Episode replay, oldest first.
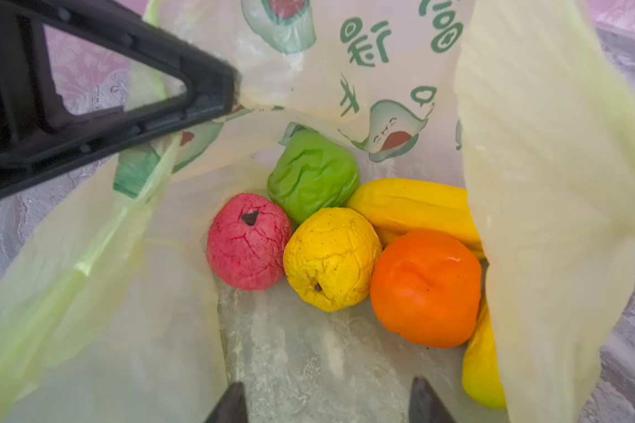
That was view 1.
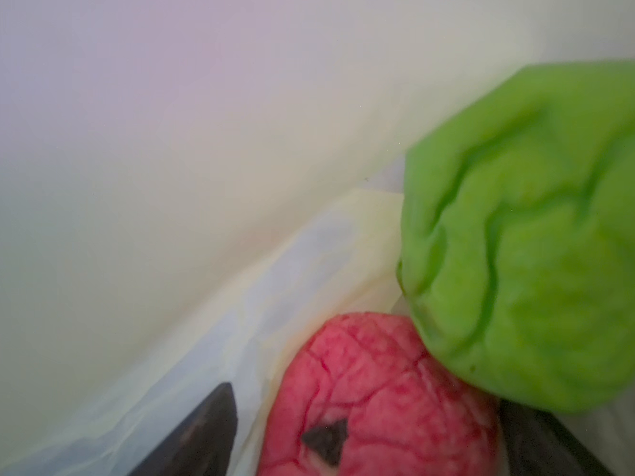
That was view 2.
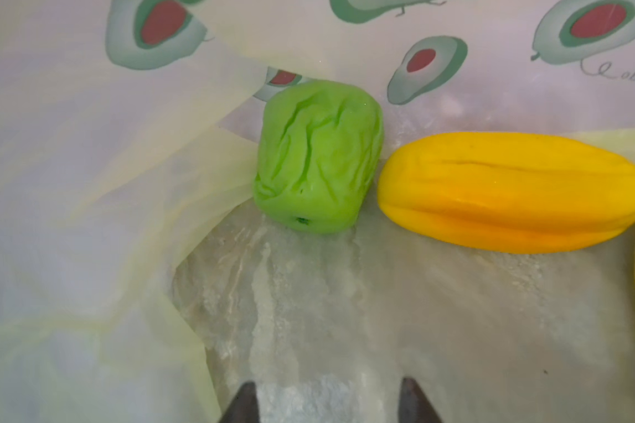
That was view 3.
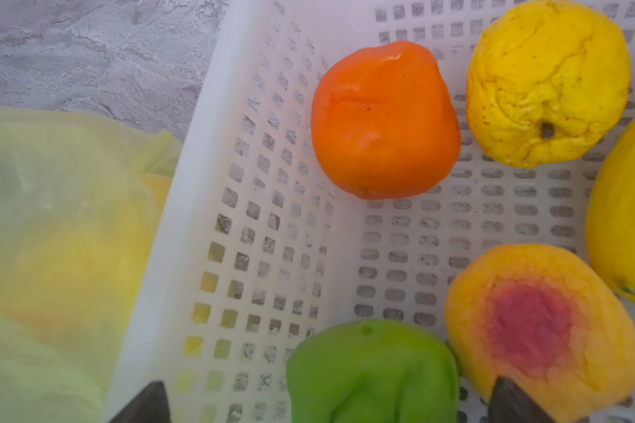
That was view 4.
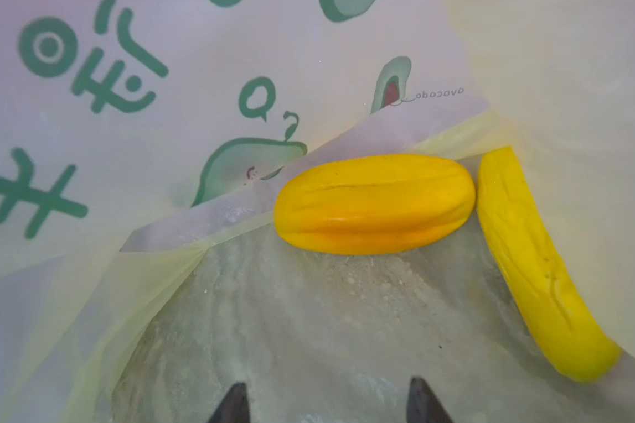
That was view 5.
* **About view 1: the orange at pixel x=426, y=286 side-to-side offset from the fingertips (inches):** right: 2.5
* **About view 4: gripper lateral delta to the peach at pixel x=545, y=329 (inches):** right: 2.8
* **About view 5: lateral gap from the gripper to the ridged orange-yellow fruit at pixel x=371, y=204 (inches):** right: 1.1
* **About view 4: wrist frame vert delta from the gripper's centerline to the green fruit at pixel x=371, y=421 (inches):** down: 1.1
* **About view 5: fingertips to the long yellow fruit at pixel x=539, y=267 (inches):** 5.3
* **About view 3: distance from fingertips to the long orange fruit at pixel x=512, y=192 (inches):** 5.0
